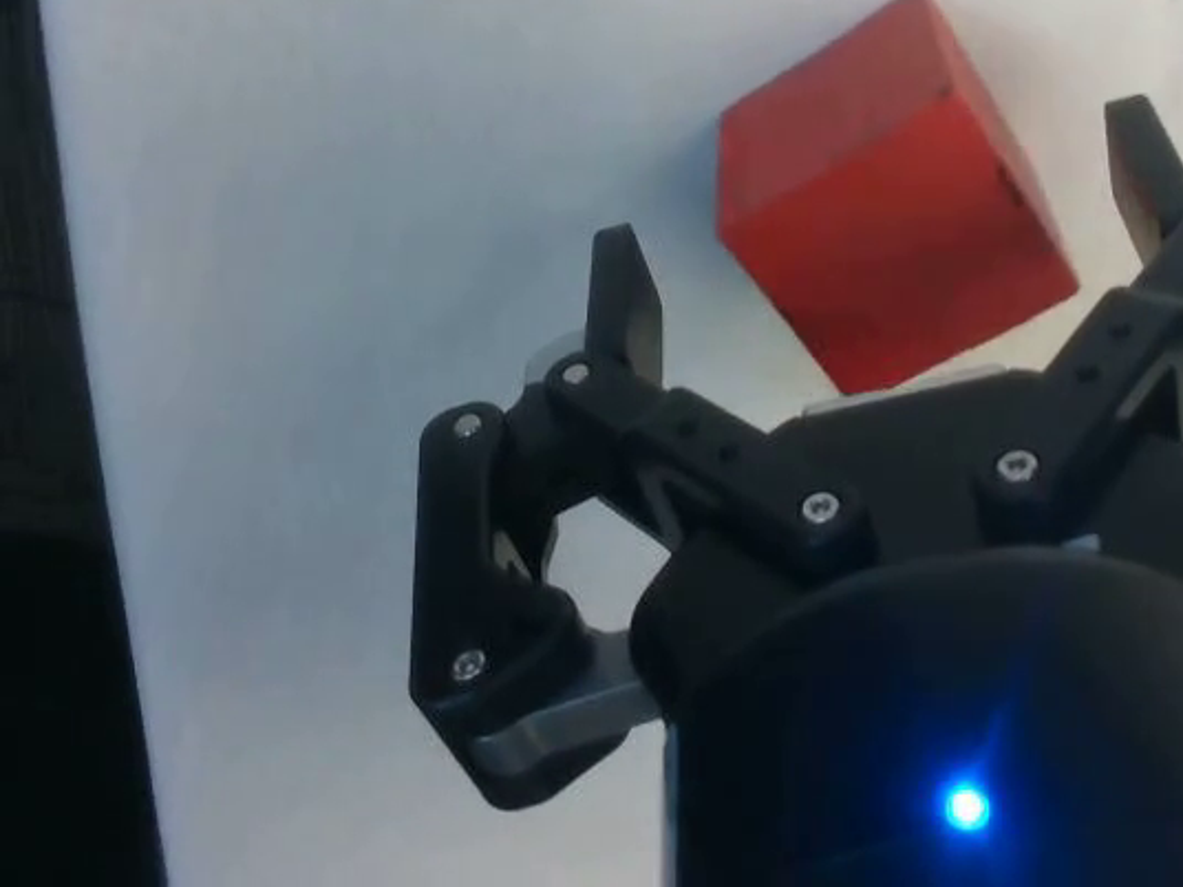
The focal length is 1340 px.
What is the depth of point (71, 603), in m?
1.41
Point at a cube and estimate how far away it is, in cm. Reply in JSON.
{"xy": [894, 193], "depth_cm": 22.9}
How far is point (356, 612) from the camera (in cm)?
36.4
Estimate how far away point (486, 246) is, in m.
0.30
